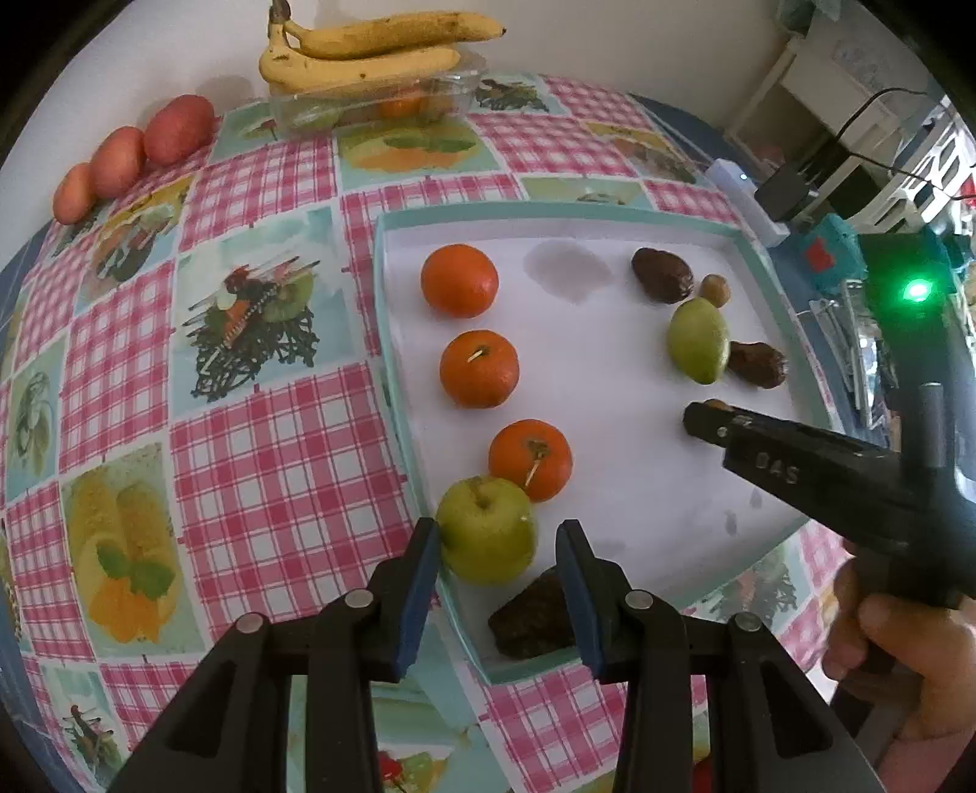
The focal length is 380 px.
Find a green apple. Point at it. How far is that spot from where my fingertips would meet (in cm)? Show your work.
Where the fingertips would meet: at (493, 526), depth ≈ 13.1 cm
Green apple: at (489, 540), depth ≈ 11.8 cm
Ahead = object depth - fingertip depth = 11.8 - 13.1 = -1.3 cm
Right of the fingertips ≈ -0.1 cm
Down from the fingertips ≈ 0.1 cm
Total distance = sqrt(ahead^2 + right^2 + down^2) = sqrt((-1.3)^2 + (-0.1)^2 + 0.1^2) = 1.3 cm
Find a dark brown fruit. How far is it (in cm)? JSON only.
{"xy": [662, 274], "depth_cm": 20.0}
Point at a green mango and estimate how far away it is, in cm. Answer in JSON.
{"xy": [699, 345], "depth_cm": 18.2}
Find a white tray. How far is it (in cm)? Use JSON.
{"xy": [656, 502], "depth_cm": 18.4}
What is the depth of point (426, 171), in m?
0.21
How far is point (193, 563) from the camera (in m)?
0.13
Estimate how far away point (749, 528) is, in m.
0.19
